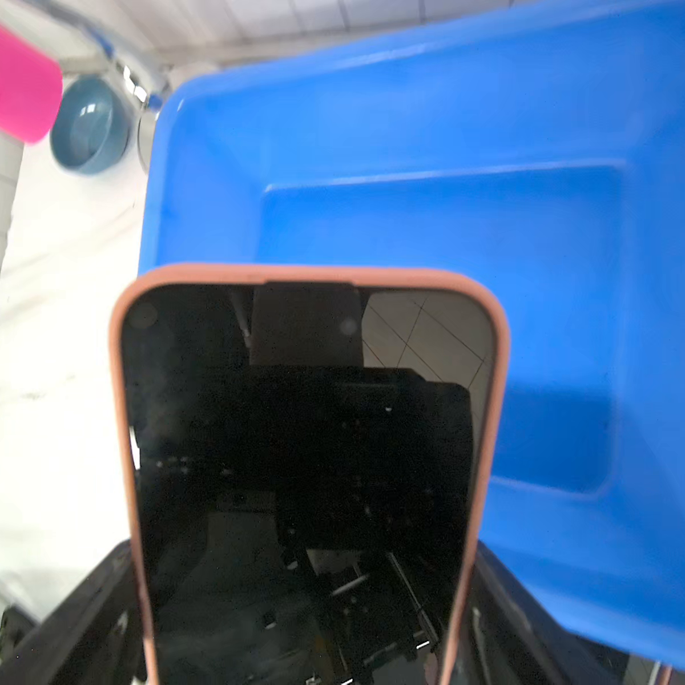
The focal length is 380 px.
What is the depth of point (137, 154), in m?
0.509
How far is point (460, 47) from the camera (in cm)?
24.2
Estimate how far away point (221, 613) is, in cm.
8.1
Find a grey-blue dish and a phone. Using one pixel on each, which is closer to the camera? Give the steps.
Grey-blue dish: pixel (88, 136), depth ~ 52.7 cm
Phone: pixel (309, 389), depth ~ 7.2 cm
Comparison: 7.2 < 52.7
Answer: phone
